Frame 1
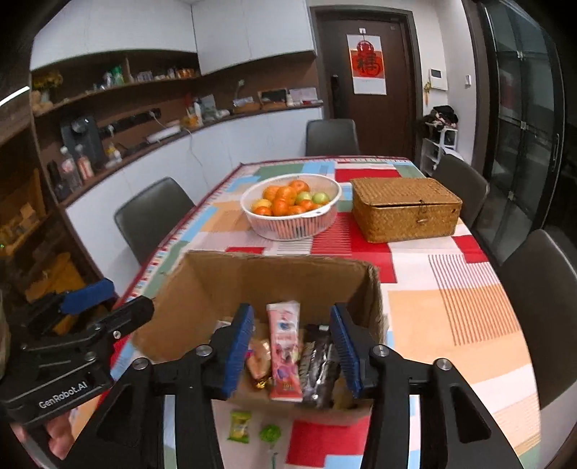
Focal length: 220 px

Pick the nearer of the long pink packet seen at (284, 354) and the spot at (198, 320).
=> It's the long pink packet seen at (284, 354).
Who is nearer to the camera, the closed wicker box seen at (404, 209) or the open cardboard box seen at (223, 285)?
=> Pretty sure it's the open cardboard box.
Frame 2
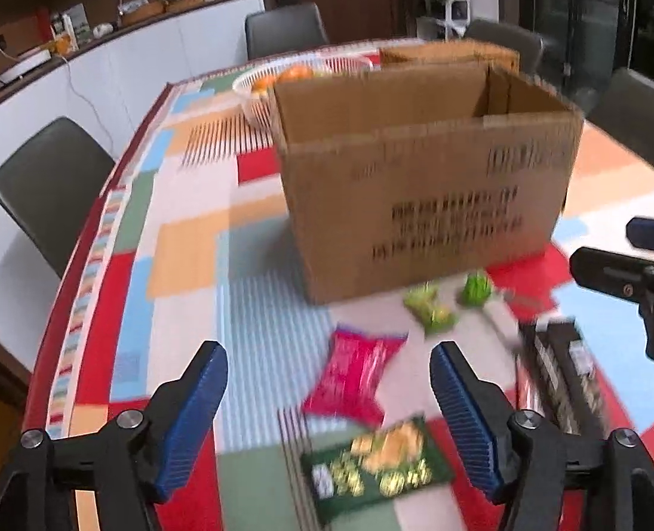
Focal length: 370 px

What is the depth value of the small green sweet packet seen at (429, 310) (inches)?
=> 11.0 in.
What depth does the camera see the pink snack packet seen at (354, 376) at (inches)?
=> The camera is 9.3 in from the pink snack packet seen at (354, 376).
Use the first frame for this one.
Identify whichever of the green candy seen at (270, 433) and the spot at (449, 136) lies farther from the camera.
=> The spot at (449, 136) is further away.
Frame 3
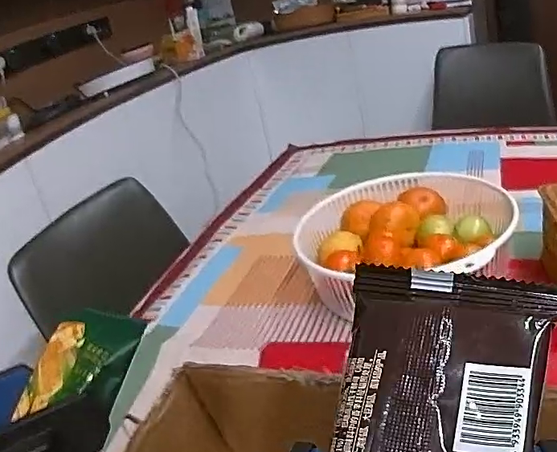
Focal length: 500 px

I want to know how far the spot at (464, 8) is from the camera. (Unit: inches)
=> 67.4 in from the camera.
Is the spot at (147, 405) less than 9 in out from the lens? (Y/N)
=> N.
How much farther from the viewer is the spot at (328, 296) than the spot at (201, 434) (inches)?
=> 9.4 in more distance.
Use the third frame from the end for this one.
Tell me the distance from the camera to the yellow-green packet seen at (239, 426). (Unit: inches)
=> The depth is 8.2 in.
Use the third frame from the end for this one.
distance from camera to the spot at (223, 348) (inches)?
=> Close to 3.3 in.
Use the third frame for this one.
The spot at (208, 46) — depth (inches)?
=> The camera is 78.1 in from the spot at (208, 46).
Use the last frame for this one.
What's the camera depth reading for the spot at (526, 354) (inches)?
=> Somewhere near 4.1 in.
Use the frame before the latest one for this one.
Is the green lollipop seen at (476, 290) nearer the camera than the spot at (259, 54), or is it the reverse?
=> That's the green lollipop seen at (476, 290).
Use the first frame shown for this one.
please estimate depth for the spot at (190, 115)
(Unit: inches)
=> Its depth is about 56.6 in.
